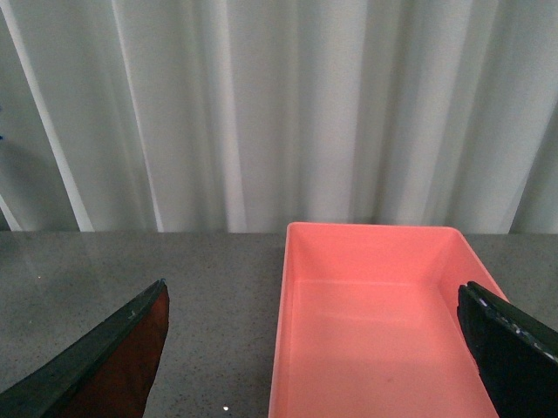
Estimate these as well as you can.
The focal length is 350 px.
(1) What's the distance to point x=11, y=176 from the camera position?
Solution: Maybe 63.5 cm.
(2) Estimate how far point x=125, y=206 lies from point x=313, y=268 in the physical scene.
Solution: They're about 41.1 cm apart.
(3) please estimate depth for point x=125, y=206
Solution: It's 70.2 cm away.
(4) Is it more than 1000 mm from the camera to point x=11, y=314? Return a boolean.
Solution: false
